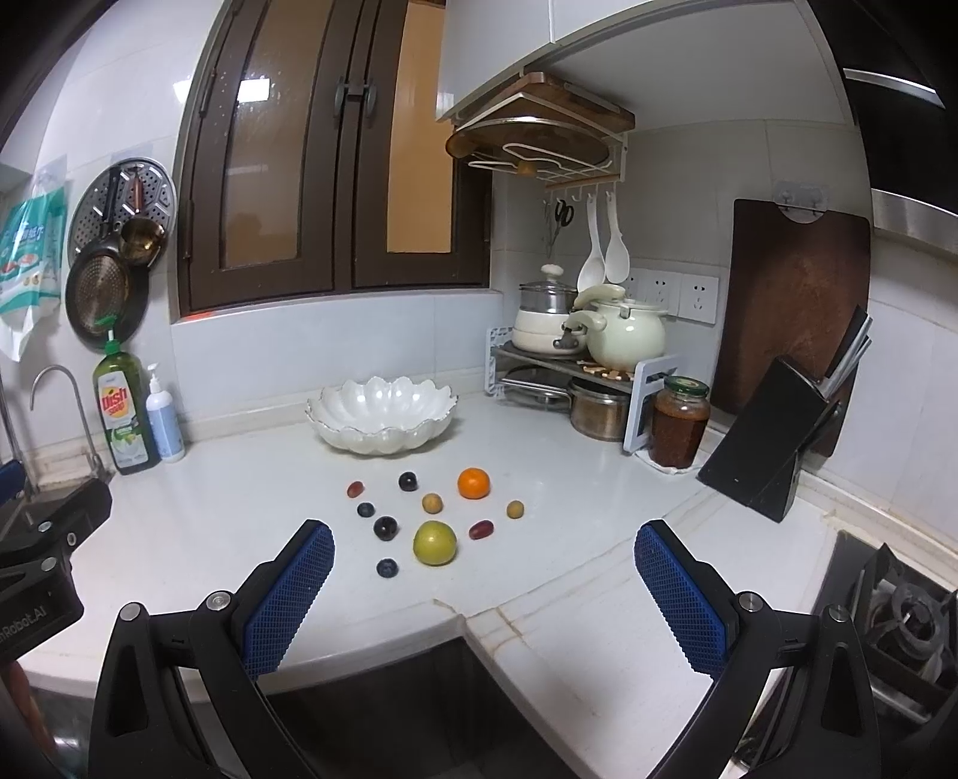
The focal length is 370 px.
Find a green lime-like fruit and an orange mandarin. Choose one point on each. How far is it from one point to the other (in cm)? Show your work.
Green lime-like fruit: pixel (436, 542), depth ≈ 36.0 cm
Orange mandarin: pixel (475, 483), depth ≈ 48.8 cm
Gap in the image plane ≈ 5.2 cm
Depth gap = 48.8 − 36.0 = 12.8 cm
Distance = √(gap in the image plane² + depth gap²) = √(5.2² + 12.8²) = 13.8 cm
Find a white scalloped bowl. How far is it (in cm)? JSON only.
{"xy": [383, 414], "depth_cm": 74.5}
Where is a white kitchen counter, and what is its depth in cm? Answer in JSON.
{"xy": [569, 498], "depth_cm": 50.2}
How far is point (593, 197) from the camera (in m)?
0.640
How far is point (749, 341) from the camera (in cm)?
51.0
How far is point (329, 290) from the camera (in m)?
0.738
